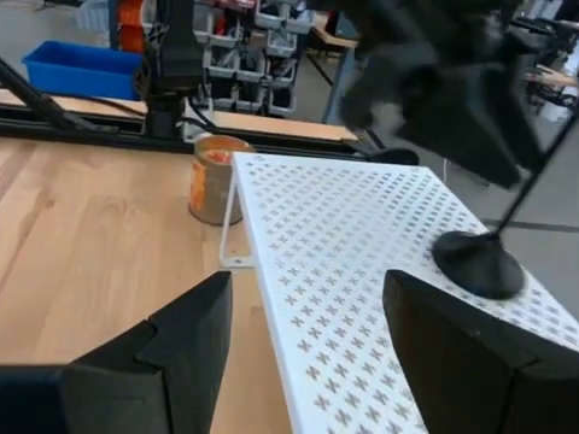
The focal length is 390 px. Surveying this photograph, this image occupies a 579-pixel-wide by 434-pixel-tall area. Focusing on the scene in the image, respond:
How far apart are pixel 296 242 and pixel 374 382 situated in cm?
10.9

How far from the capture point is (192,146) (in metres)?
0.606

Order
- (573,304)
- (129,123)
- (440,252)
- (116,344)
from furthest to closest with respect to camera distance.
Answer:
(573,304) → (129,123) → (440,252) → (116,344)

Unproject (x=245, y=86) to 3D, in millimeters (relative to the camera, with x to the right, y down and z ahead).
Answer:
(-250, -737, 2177)

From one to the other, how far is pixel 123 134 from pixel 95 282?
11.36 inches

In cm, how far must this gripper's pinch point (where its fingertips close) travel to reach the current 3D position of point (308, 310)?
12.7

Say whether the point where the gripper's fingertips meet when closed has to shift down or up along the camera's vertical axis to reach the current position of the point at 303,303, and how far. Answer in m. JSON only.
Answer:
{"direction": "down", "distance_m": 0.033}

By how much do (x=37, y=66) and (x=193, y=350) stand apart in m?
2.456

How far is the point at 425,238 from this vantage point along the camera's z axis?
321mm

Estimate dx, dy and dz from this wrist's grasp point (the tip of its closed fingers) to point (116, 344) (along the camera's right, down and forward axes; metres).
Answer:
(-0.033, 0.002, -0.047)

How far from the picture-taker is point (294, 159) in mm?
378

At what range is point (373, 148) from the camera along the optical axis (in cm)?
72.8

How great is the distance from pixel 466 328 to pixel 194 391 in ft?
0.166

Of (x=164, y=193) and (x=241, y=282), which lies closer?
(x=241, y=282)

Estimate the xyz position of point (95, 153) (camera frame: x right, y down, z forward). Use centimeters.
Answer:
(-28.6, -9.4, 55.8)

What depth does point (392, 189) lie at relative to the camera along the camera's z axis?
1.231 ft

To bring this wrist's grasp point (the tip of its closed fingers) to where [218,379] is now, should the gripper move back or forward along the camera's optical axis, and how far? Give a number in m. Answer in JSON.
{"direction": "back", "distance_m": 0.020}

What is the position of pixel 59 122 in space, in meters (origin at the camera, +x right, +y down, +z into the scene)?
(-0.334, -0.138, 0.545)

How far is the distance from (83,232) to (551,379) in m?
0.461

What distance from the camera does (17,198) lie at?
0.446 metres

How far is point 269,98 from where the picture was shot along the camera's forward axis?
222.4 cm

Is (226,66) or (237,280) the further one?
(226,66)

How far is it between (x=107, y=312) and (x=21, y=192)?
224mm

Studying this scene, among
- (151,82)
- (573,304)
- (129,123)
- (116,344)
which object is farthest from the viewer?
(573,304)

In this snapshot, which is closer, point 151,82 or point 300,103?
point 151,82

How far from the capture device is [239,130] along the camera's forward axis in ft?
2.209

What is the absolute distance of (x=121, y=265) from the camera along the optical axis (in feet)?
1.318
